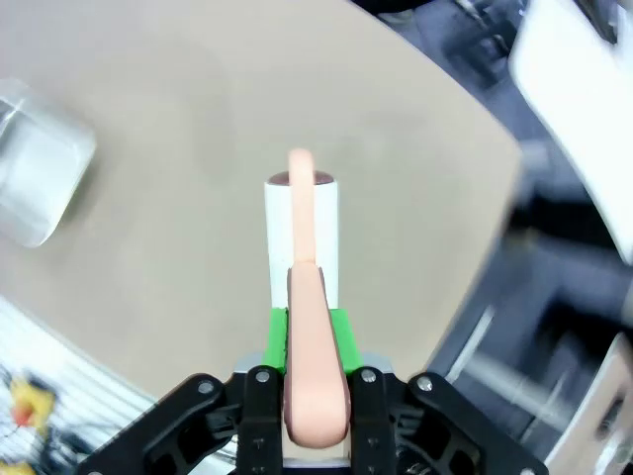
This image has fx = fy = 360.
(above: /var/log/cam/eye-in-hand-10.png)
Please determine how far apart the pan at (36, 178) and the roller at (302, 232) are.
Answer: 37.3 cm
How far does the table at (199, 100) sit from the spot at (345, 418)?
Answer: 38.8 cm
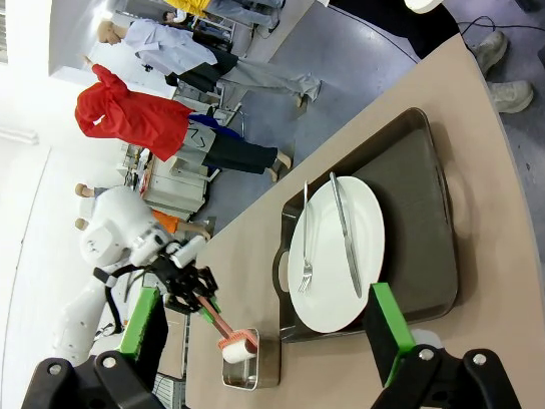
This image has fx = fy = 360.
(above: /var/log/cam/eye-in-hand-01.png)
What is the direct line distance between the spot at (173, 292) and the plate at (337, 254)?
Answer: 34.0 cm
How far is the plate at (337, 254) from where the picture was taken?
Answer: 58.6 cm
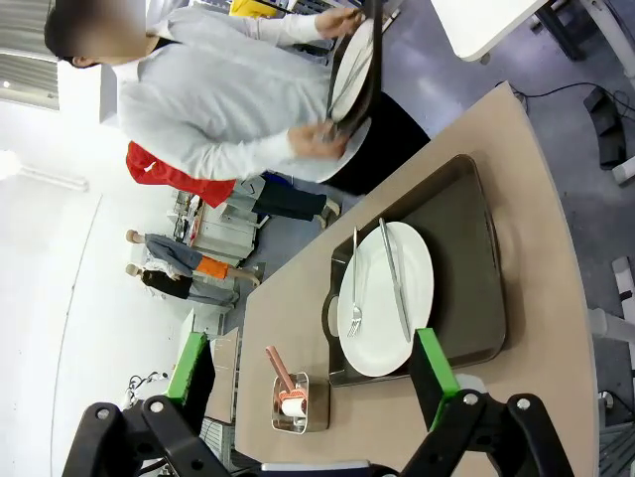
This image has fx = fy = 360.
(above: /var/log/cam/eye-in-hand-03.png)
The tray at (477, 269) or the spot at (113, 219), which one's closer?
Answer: The tray at (477, 269)
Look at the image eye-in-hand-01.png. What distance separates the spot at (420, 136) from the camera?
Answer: 48.8 cm
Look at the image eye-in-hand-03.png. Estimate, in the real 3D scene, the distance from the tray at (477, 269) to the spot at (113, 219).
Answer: 569.8 cm
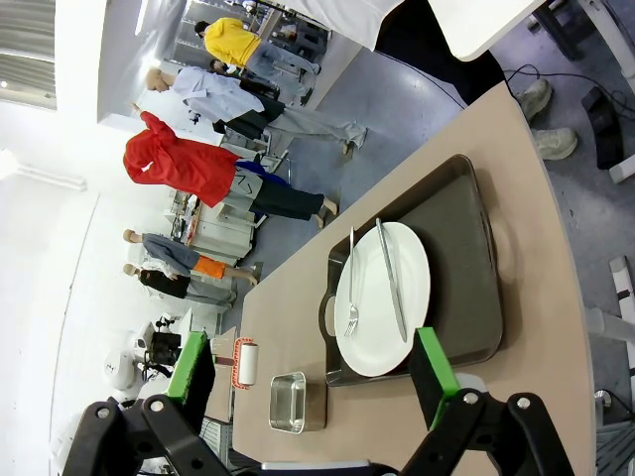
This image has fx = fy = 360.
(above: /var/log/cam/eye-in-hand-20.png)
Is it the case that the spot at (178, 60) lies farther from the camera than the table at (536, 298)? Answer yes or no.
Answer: Yes
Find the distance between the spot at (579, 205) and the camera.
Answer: 102.0 cm
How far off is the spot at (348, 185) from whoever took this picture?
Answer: 262.4 cm
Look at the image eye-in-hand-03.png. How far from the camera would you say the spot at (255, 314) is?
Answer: 124.5 cm
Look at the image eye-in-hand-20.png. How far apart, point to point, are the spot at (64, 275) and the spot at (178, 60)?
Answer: 385.6 cm
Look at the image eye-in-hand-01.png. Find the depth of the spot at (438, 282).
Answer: 40.6 cm
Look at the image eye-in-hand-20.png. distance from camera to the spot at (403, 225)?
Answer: 56.4 cm
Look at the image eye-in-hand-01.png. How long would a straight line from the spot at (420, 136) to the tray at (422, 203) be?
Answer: 10.1 cm
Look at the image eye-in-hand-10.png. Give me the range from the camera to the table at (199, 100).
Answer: 38.0 cm
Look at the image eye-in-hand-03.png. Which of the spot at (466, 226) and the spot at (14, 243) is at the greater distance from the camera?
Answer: The spot at (14, 243)
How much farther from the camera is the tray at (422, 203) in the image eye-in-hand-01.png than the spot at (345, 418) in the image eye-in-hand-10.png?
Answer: 36.8 cm
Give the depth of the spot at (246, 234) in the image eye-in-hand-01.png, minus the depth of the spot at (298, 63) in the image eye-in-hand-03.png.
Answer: 18.8 cm
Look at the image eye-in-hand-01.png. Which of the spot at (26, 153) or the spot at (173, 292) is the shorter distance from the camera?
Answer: The spot at (173, 292)
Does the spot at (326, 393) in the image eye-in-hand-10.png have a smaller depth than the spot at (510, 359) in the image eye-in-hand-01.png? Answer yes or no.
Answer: Yes
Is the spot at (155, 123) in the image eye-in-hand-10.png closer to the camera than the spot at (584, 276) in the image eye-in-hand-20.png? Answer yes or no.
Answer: Yes
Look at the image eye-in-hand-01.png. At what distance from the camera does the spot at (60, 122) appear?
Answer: 458.4 cm
